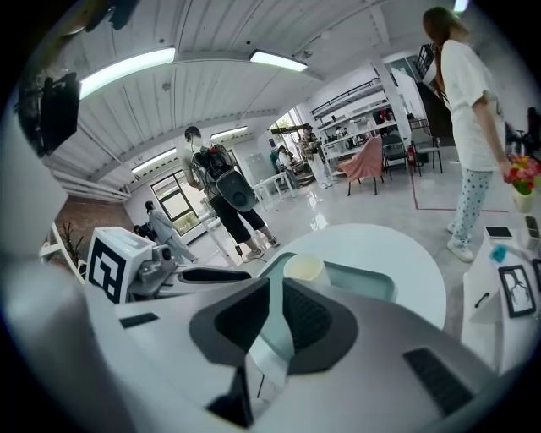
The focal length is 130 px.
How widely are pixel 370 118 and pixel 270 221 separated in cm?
320.7

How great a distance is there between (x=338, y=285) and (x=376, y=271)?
3.59 inches

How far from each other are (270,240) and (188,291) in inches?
66.05

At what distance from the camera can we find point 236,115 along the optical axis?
2.910 m

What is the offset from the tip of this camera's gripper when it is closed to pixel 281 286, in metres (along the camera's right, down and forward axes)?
(0.025, 0.147, 0.223)

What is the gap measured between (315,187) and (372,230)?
3.205 meters

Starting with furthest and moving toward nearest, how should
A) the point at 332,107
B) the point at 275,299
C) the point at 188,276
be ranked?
1. the point at 332,107
2. the point at 275,299
3. the point at 188,276

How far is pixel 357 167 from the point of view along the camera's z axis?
68.09 inches

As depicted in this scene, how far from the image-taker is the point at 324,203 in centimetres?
226.9

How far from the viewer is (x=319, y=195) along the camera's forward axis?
2.694m

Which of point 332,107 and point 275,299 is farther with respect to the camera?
point 332,107

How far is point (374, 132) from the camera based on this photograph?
206.5 cm

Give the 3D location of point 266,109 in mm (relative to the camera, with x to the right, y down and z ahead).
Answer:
(-251, -3276, 3320)

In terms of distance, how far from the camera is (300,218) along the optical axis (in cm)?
216.3

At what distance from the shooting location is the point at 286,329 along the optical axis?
0.691 ft

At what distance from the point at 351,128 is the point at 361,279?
3.513 meters

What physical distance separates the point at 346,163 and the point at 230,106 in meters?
2.896

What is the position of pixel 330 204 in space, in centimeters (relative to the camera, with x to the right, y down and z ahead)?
(98.3, -18.4, 212.9)

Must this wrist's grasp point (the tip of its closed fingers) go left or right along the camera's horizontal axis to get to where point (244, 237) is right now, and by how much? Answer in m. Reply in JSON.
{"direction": "left", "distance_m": 0.362}

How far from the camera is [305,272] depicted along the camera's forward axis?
0.778ft

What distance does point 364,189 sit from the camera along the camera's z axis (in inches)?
79.75

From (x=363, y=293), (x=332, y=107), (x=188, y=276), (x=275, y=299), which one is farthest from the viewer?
(x=332, y=107)

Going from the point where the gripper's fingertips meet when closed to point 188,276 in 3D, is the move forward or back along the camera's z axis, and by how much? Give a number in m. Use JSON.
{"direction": "forward", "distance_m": 0.040}

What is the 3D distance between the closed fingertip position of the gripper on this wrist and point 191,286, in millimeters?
90

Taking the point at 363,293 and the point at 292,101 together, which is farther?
the point at 292,101

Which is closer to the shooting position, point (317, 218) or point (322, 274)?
point (322, 274)

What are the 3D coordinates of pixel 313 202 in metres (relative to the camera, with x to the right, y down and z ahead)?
(0.777, -0.246, 2.518)
